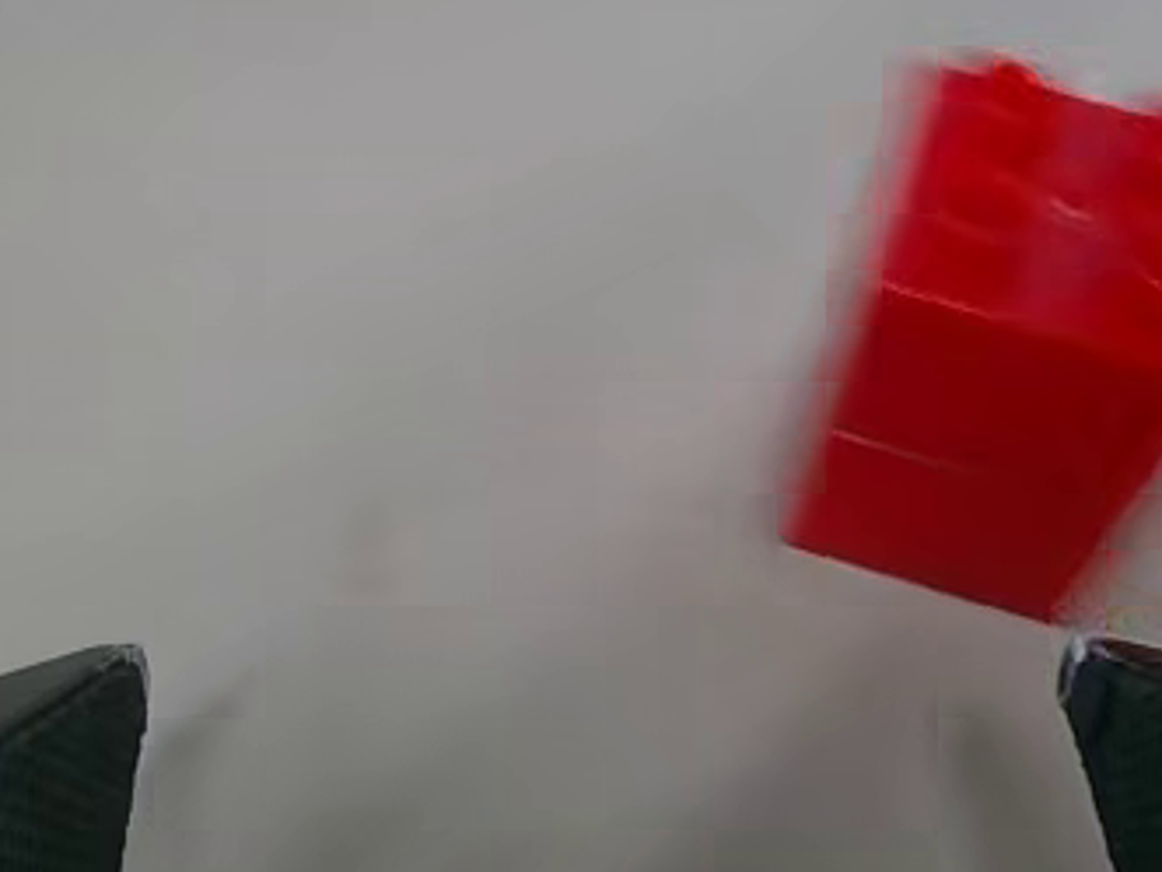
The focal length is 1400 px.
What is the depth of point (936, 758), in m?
0.121
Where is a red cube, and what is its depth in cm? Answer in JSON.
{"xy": [1020, 341], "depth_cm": 10.9}
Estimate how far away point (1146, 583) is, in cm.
13.2
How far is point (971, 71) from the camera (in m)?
0.123
